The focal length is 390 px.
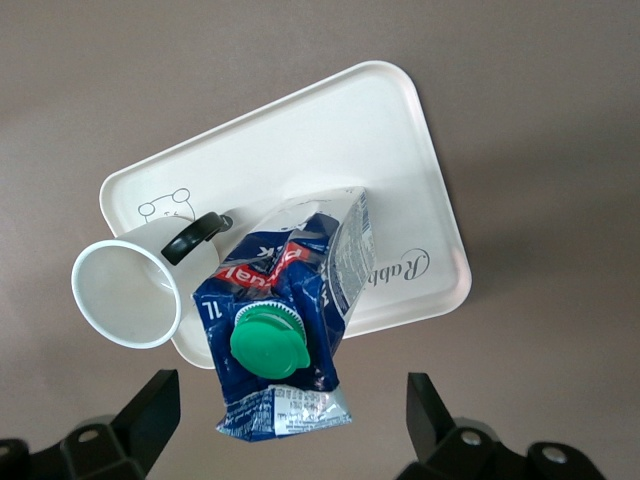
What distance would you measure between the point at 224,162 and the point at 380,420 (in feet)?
1.00

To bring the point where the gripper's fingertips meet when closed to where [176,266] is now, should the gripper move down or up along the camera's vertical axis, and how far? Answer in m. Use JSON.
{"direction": "up", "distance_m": 0.040}

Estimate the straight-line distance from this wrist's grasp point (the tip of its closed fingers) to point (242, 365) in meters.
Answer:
0.03

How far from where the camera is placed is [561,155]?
295mm

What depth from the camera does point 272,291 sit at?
0.571ft

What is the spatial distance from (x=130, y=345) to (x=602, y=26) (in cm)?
42.8

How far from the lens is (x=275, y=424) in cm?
16.7

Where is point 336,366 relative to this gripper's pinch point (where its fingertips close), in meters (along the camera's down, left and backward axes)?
(0.068, -0.025, -0.232)

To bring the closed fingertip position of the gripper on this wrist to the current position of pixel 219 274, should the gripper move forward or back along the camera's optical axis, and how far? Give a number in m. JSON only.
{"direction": "forward", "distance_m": 0.020}

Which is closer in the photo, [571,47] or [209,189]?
[571,47]

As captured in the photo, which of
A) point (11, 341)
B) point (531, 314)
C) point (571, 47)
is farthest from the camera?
point (11, 341)

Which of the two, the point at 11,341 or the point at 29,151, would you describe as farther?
the point at 11,341

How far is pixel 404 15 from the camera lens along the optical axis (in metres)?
0.28

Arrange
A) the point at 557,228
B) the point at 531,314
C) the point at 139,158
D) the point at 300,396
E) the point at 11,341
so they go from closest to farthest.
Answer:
the point at 300,396, the point at 557,228, the point at 531,314, the point at 139,158, the point at 11,341

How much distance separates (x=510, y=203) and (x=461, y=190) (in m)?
0.04

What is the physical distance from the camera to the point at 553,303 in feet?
1.09

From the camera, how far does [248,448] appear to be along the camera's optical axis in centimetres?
45.9

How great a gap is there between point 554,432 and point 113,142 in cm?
50.7

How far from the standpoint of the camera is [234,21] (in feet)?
1.01

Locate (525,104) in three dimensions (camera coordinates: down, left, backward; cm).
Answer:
(-10.3, -15.2, -28.8)

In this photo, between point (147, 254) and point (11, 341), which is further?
point (11, 341)

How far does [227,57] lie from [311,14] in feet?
0.25

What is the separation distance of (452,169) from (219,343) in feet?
0.76

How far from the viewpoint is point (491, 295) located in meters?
0.34

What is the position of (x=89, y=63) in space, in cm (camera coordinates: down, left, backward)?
(-15.8, 20.7, -34.0)

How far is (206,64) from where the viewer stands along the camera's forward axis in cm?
32.2

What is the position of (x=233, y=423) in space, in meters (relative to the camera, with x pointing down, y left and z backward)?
(0.081, 0.040, -0.172)
